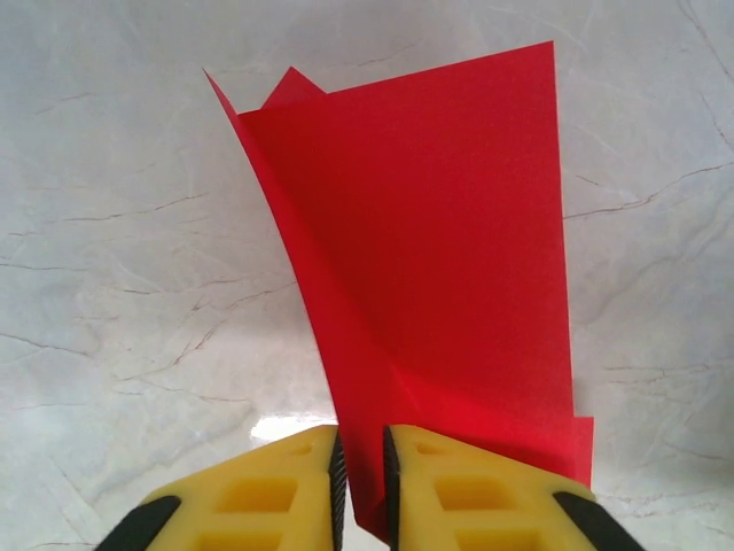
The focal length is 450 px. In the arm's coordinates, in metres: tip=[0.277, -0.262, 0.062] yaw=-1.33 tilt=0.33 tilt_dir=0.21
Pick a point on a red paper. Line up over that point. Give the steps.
Red paper: pixel (411, 186)
Going straight down, the gripper lands at: (361, 379)
Offset right in the image ≈ 0.015 m
Offset up in the image ≈ 0.056 m
Image right, in the arm's axes = (cos(yaw), sin(yaw)) = (cos(-1.33), sin(-1.33)) = (0.238, -0.971)
Image up, in the arm's axes = (-sin(yaw), cos(yaw)) = (0.971, 0.238)
Move = offset right · image right + offset up · image up = 0.015 · (0.238, -0.971) + 0.056 · (0.971, 0.238) = (0.058, -0.001) m
New position = tip + move = (0.277, -0.262) + (0.058, -0.001) = (0.335, -0.263) m
Distance to move = √(0.058² + (-0.001)²) = 0.058 m
Lined up before the move (within 0.02 m)? 0.058 ≥ 0.02, so no
